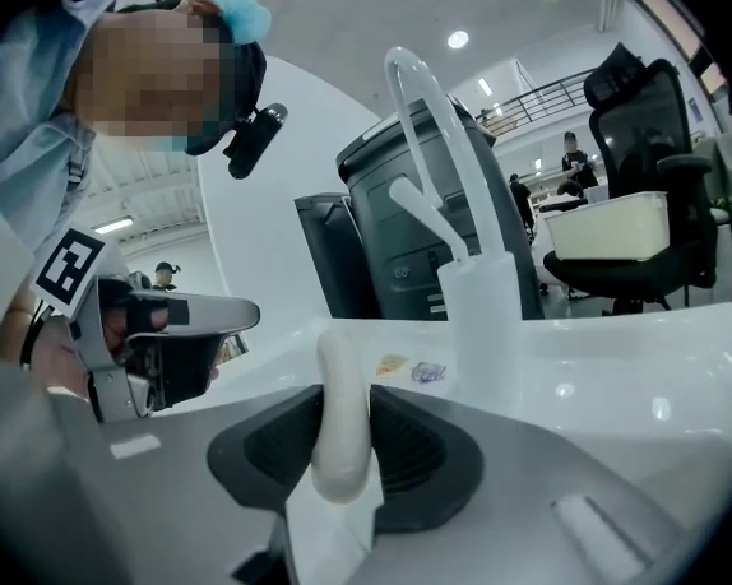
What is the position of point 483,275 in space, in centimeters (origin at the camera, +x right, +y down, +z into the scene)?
(7.1, -1.0, 10.8)

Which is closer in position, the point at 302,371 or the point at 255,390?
the point at 255,390

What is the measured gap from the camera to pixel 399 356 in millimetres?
242

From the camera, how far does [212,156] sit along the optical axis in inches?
13.66

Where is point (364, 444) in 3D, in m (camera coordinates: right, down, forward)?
(0.000, 0.077, 0.083)

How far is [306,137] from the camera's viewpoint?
59.29 inches

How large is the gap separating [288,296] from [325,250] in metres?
0.455

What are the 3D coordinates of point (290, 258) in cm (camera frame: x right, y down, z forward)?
(-19.8, -9.1, 47.9)

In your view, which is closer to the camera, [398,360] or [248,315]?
[248,315]

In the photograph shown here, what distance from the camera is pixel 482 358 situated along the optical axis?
0.400 feet

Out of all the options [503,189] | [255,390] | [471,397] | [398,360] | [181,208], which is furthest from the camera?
[181,208]

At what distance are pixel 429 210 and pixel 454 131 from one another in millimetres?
69

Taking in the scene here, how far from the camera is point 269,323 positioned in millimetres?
428

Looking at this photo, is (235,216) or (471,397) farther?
(235,216)

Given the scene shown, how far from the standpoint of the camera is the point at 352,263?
37.42 inches

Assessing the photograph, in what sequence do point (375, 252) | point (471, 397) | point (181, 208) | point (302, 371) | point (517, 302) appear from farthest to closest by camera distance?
point (181, 208)
point (375, 252)
point (302, 371)
point (471, 397)
point (517, 302)

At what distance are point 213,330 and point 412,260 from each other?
565 mm

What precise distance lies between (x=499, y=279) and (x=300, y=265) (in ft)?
1.550

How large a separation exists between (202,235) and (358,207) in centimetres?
394.7

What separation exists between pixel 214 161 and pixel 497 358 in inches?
25.66

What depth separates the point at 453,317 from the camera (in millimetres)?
135

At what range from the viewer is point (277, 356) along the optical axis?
37.7 cm

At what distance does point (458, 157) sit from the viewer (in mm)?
105
